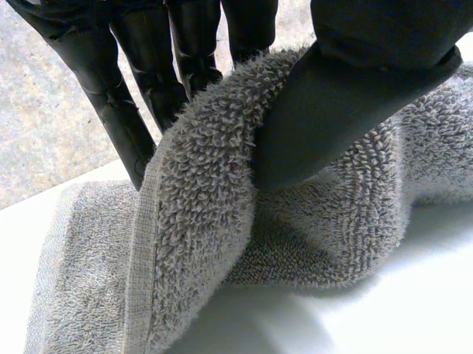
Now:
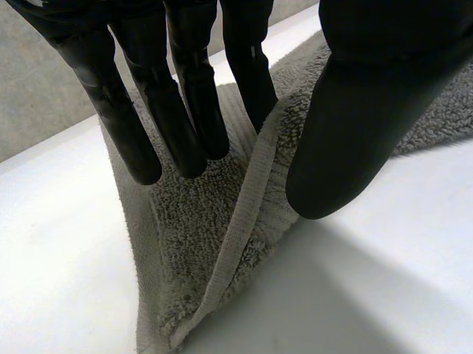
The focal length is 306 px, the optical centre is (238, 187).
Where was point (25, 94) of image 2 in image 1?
[19, 153]
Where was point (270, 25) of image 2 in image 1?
hidden
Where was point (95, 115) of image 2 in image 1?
[84, 176]
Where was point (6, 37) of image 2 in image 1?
[8, 103]
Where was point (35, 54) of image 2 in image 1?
[33, 118]
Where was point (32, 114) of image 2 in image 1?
[23, 172]
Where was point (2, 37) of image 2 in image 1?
[5, 103]
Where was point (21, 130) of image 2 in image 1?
[9, 187]
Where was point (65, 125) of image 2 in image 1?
[54, 184]
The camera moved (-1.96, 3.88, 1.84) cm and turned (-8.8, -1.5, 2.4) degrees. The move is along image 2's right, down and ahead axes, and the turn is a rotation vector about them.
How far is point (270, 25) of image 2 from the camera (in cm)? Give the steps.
In image 1: hidden, so can't triangulate
Depth by eye ≈ 74.1 cm
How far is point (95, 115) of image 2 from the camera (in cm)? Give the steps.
In image 1: (84, 176)
Lens distortion: small
Without the rotation = (84, 176) rotated by (8.8, 1.5, -2.4) degrees = (90, 135)
Parallax in y = 135 − 115 = 20 px
Pixels from centre = 135 − 187 = -52 px
Depth = (focal length × move down − pixels from centre × move ahead) ÷ parallax = (306 × 3.88 − (-52) × 1.84) ÷ 20 = (1187.28 − (-95.68)) ÷ 20 = 1282.96 ÷ 20 = 64.1 cm
